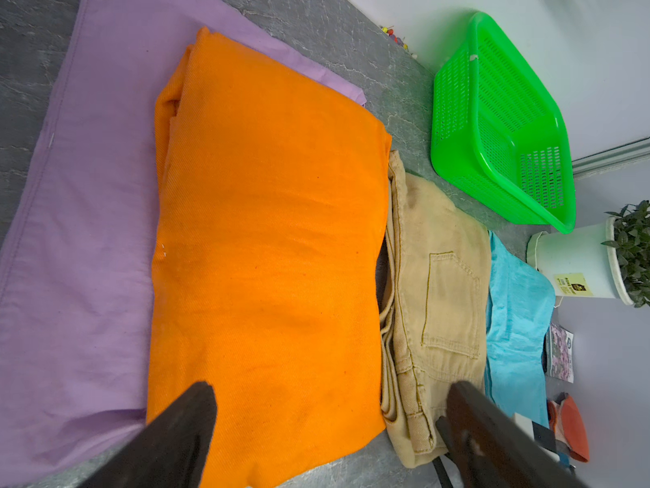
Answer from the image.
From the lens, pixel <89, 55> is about 0.22 m away.
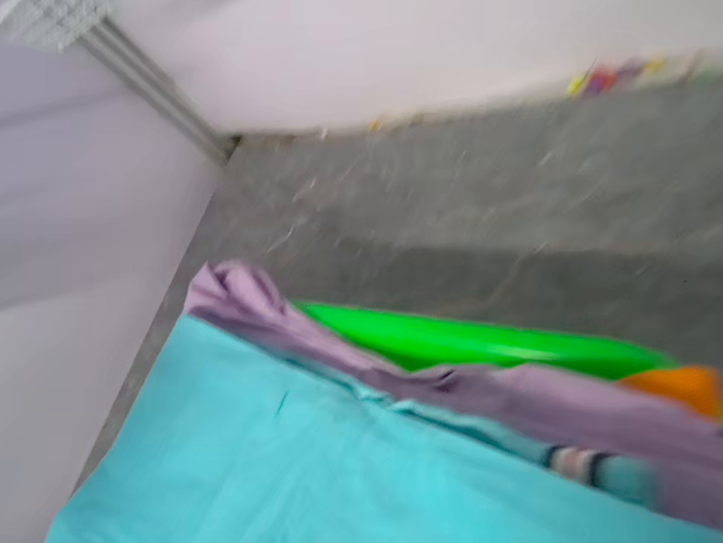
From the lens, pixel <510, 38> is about 0.42 m away.
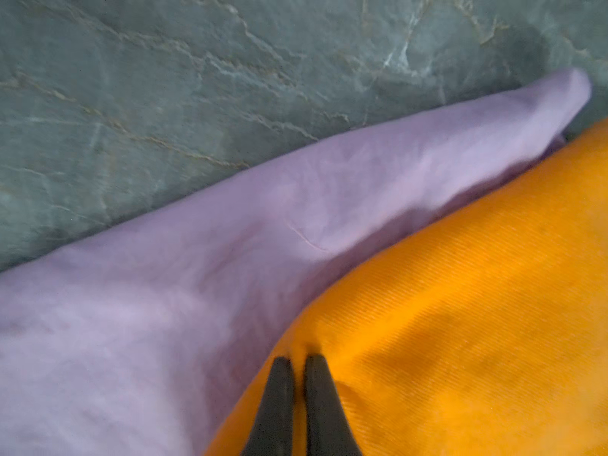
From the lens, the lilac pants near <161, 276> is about 0.09 m away.
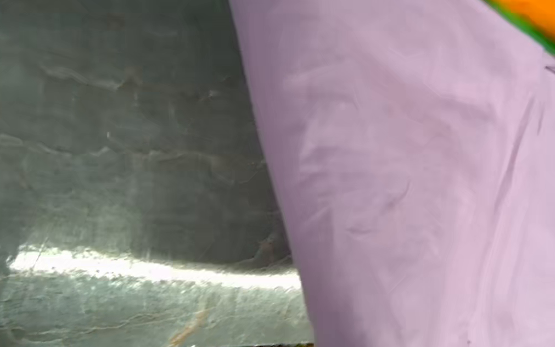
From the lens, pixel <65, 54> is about 0.24 m away.
